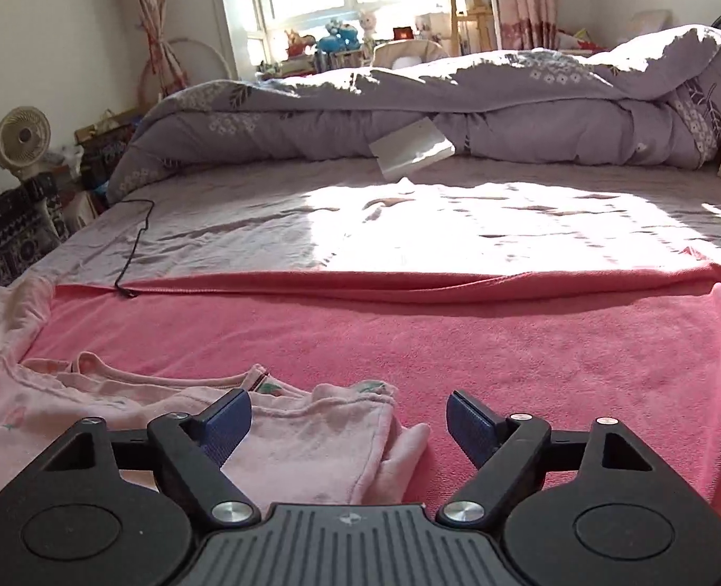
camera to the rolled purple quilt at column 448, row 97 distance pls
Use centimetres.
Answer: about 74.0cm
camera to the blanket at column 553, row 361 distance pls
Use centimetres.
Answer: about 26.0cm
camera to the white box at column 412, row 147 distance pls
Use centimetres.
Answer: about 68.9cm
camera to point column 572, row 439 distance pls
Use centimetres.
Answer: about 8.1cm
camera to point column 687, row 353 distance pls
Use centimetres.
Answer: about 23.2cm
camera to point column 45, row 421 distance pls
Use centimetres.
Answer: about 22.3cm
